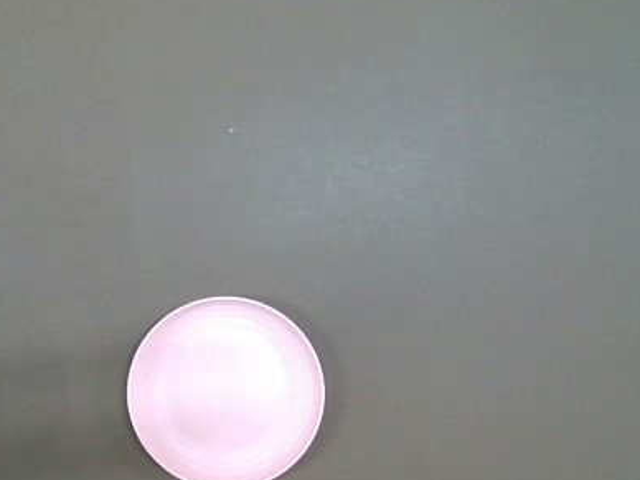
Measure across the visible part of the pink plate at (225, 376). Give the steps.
True size ≈ 19.8 cm
Edge pixels: (127, 393), (324, 393)
Size in pixels = 324 − 127 = 197 px
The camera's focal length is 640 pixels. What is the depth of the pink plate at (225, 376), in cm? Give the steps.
Depth = focal length × true size / size in pixels = 640 × 19.8 / 197 = 64.3 cm
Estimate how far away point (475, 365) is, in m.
0.66
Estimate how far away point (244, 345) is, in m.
0.65
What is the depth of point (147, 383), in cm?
64.9
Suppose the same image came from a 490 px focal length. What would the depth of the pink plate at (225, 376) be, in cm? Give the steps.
Depth = focal length × true size / size in pixels = 490 × 19.8 / 197 = 49.2 cm
